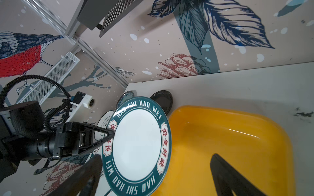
> In order to align with the black plate at (162, 99), should the arm translate left or right?
Right.
> How far in front of the tool tip does the black plate at (162, 99) sit along the gripper's axis, ignoring sideways offset (centimetres)?
38.4 cm.
